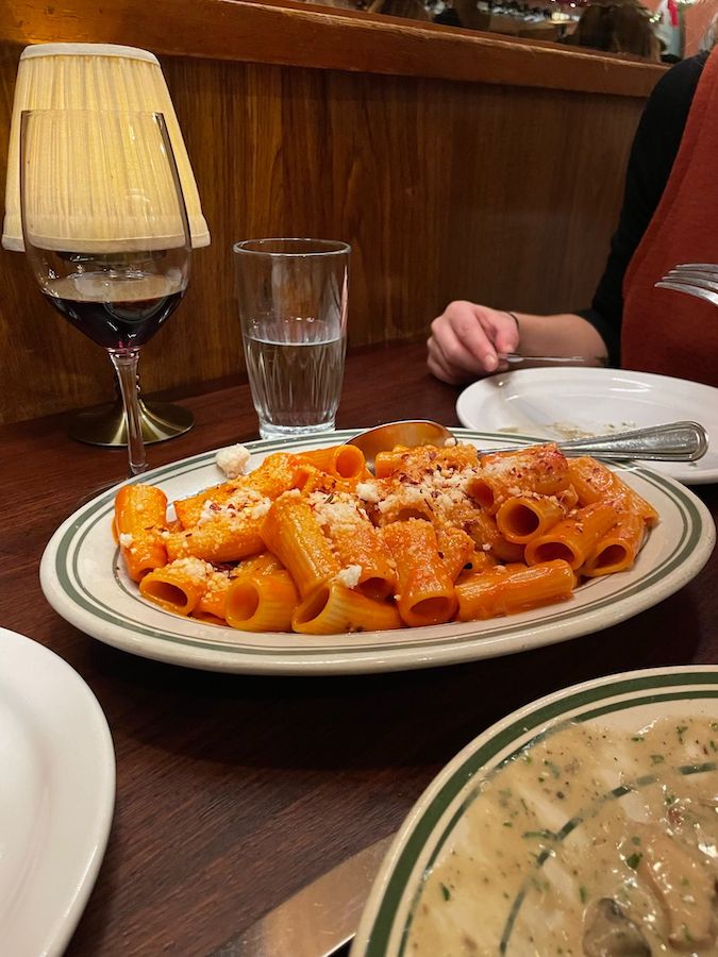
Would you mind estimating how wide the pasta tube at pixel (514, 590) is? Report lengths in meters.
0.017
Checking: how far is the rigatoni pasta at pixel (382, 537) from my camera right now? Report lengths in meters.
0.440
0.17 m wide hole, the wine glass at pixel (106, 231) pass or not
Yes
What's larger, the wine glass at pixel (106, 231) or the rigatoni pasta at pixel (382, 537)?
rigatoni pasta
